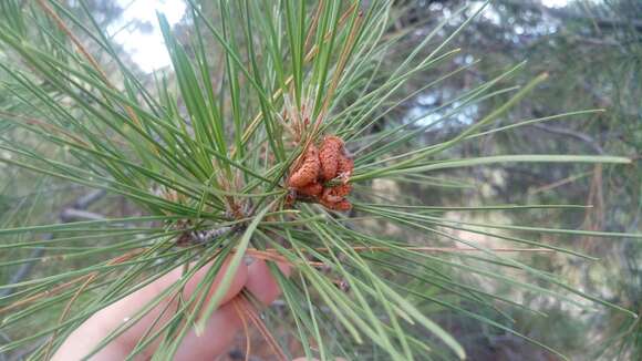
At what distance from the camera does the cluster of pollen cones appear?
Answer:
approximately 25.8 cm
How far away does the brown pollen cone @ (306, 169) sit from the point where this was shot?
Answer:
approximately 25.7 cm
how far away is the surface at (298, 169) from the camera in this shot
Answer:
approximately 26.5 cm
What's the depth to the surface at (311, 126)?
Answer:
approximately 26.4 cm
